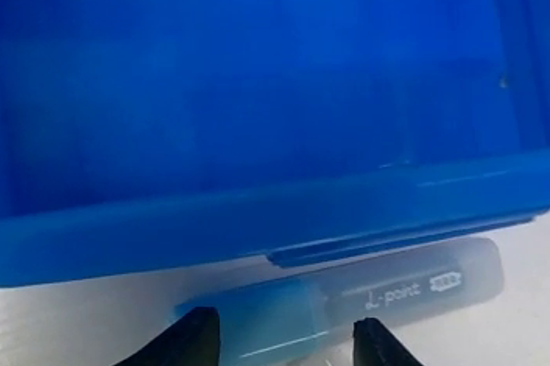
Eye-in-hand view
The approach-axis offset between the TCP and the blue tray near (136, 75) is 7.5 cm.
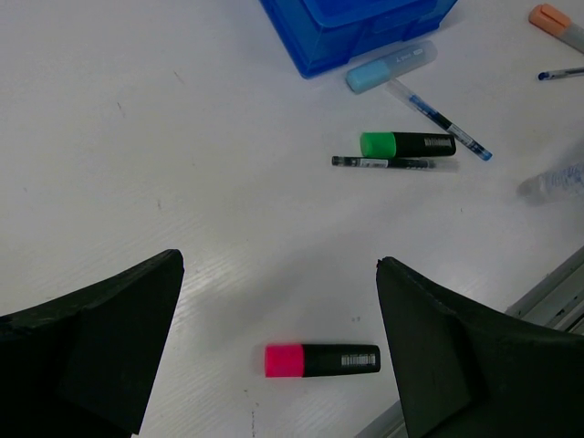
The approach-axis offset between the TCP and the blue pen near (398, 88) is 28.9 cm.
